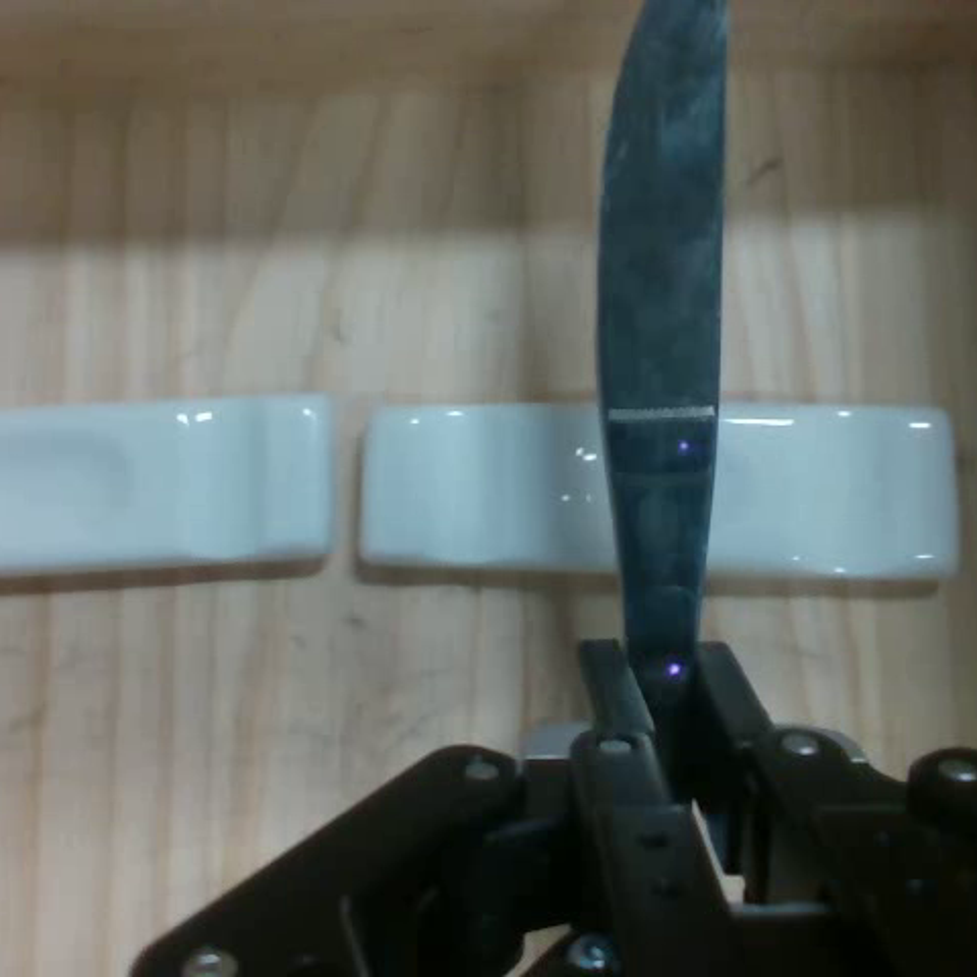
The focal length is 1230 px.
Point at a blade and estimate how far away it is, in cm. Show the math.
Position in the image: (664, 157)
Edges: (599, 336), (719, 339)
Apparent span = sqrt((719 - 599)^2 + (339 - 336)^2) = 120 px
Physical span: about 1.7 cm
Distance = focal length * physical span / apparent span = 1230 * 1.7 / 120 = 17.4 cm
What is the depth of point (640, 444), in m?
0.178
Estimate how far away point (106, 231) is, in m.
0.269
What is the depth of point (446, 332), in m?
0.259
